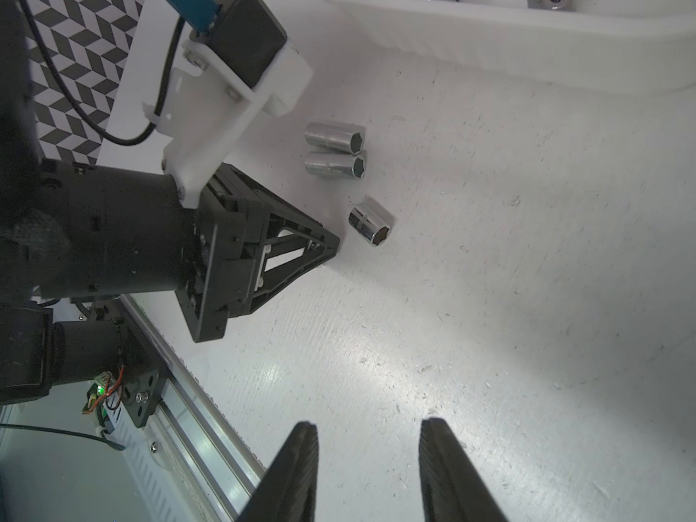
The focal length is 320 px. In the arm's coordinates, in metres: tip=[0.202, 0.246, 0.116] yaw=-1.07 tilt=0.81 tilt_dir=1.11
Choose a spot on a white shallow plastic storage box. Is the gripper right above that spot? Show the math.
White shallow plastic storage box: at (654, 31)
Spot straight below the gripper: (442, 372)
Gap right in the image ≈ 0.087 m
Gap up in the image ≈ 0.114 m
Image right, in the arm's axes = (cos(yaw), sin(yaw)) = (cos(-1.07), sin(-1.07)) = (0.480, -0.877)
Image up, in the arm's axes = (-sin(yaw), cos(yaw)) = (0.877, 0.480)
Move = gap right · image right + gap up · image up = 0.087 · (0.480, -0.877) + 0.114 · (0.877, 0.480) = (0.142, -0.022) m
Target = tip + move = (0.202, 0.246) + (0.142, -0.022) = (0.344, 0.224) m
Distance to move = √(0.142² + (-0.022)²) = 0.144 m
Lined up (within 0.02 m)? 0.144 ≥ 0.02, so no
